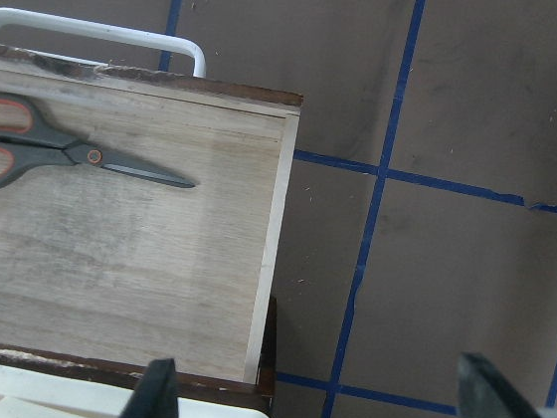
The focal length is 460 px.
fingers to the scissors at 33,144 forward along the gripper's axis	0.207 m
L/R offset from the fingertips to the scissors at 33,144	0.206 m to the left
claw tip to the white handle at 0,17 distance	0.339 m
